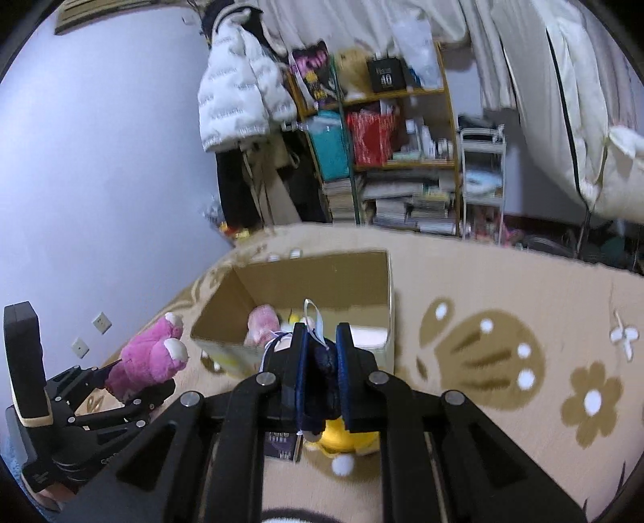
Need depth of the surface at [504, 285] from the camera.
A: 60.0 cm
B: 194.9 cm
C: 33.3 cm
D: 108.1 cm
C
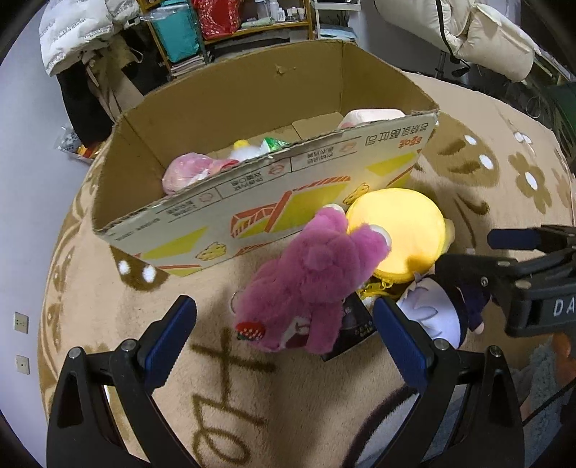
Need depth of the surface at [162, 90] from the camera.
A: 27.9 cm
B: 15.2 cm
B
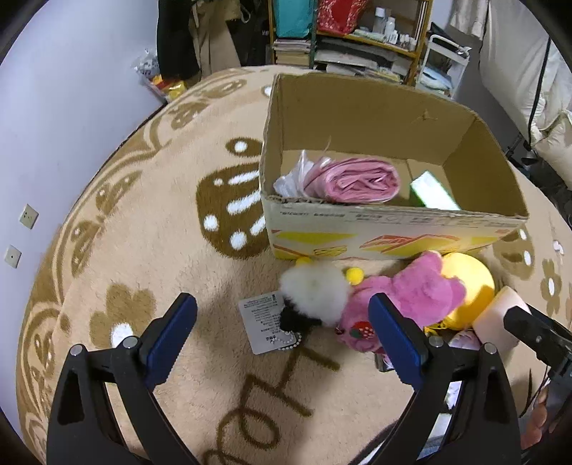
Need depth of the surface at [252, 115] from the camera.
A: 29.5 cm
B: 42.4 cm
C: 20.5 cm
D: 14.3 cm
A
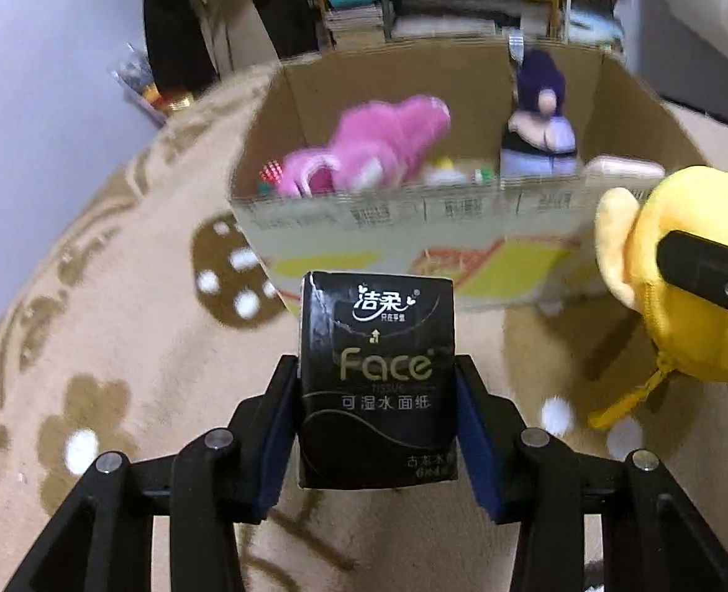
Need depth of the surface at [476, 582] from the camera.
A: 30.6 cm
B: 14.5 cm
B
